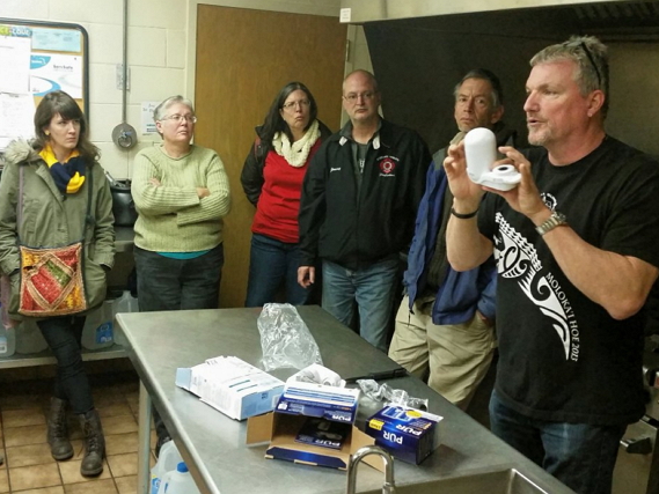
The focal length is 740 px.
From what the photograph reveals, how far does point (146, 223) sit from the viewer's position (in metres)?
2.97

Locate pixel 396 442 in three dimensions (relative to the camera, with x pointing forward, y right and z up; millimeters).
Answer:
(1323, 120, -350)

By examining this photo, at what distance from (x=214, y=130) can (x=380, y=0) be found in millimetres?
1325

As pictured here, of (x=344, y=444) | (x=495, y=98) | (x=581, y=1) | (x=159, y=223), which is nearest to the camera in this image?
(x=344, y=444)

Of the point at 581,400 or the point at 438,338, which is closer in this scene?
the point at 581,400

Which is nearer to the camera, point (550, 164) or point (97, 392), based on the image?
point (550, 164)

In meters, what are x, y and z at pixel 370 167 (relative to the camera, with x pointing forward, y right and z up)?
(2.76, 0.15, 0.30)

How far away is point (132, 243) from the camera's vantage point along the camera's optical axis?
3128 mm

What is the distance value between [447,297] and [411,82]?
46.5 inches

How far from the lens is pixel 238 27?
357 centimetres

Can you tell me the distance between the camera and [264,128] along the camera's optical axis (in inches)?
126

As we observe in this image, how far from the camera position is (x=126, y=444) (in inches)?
119

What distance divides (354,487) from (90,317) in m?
2.39

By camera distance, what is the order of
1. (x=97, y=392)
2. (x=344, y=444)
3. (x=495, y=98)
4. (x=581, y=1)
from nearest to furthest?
(x=344, y=444) < (x=581, y=1) < (x=495, y=98) < (x=97, y=392)

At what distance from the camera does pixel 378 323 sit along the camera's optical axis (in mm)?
2858

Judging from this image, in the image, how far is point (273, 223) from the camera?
3.19 metres

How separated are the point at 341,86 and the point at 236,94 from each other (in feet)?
1.84

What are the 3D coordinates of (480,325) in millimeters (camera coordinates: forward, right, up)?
(2321, 472, -247)

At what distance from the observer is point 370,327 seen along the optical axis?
2.88m

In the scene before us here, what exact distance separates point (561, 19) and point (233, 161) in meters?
1.87

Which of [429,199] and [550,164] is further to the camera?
[429,199]

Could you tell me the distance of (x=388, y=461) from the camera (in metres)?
1.14

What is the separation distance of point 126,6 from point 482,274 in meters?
2.10
